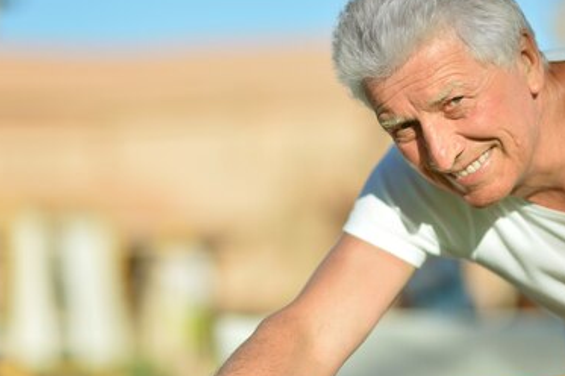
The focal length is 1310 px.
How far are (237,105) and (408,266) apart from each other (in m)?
20.1

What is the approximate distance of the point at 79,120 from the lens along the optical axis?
22.9m

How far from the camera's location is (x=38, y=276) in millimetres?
15847

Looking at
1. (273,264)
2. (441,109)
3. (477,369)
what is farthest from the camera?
(273,264)

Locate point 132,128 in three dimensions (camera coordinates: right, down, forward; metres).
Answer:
(-2.64, -1.05, 23.09)

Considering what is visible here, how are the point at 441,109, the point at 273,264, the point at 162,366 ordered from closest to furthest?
the point at 441,109 < the point at 162,366 < the point at 273,264

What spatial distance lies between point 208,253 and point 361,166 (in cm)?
366

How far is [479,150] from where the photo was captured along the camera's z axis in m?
2.60

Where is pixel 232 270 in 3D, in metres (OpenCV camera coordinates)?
(-0.79, 1.31, 20.81)

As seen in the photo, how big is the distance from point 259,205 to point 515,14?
19164mm

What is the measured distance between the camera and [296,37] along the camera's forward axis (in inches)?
992

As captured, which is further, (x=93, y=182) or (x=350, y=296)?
(x=93, y=182)

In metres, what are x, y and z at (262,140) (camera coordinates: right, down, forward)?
(-0.34, -0.83, 22.76)

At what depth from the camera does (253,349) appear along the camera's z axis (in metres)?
2.75

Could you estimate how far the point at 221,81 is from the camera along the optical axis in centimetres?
2332

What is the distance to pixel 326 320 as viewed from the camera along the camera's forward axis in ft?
9.38

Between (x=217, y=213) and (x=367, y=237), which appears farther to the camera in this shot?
(x=217, y=213)

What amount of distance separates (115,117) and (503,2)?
20751 millimetres

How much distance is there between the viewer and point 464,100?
8.37ft

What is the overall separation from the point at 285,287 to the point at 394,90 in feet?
55.9

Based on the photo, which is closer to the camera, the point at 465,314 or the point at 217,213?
the point at 465,314

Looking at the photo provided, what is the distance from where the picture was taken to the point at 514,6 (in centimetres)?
265

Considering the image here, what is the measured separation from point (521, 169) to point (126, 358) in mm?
14858
